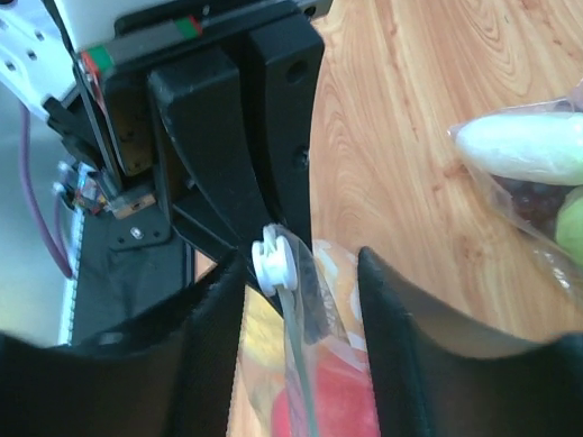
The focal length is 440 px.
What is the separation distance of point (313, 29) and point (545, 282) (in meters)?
0.37

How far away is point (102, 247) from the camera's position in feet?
1.57

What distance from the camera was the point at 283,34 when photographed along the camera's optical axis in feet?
0.38

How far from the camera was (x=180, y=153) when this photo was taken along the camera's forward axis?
11.8cm

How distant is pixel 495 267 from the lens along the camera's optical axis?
1.312 ft

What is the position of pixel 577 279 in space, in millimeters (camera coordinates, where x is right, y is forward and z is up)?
(235, 348, -50)

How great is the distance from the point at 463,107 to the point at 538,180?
0.16 m

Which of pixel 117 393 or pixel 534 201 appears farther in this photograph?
pixel 534 201

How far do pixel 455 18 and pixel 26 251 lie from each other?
579 mm

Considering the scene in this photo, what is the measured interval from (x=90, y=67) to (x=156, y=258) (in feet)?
1.24

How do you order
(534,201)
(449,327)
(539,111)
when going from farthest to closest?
(534,201)
(539,111)
(449,327)

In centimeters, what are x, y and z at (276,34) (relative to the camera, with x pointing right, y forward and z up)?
(-0.4, 11.6, 5.0)

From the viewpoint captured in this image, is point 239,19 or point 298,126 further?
point 298,126

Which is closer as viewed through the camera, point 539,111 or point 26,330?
point 539,111

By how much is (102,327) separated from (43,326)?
6.9 centimetres

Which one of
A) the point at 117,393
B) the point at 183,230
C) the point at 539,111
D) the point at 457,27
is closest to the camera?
the point at 117,393

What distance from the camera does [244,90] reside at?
0.417ft

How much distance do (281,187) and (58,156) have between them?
1.614 feet

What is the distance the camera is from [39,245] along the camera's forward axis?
49.7 centimetres

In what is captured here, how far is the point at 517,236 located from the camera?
1.343 ft

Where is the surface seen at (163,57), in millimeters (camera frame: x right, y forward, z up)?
(-31, 106, 39)

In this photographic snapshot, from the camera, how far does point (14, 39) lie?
0.35m

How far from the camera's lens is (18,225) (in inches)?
20.18
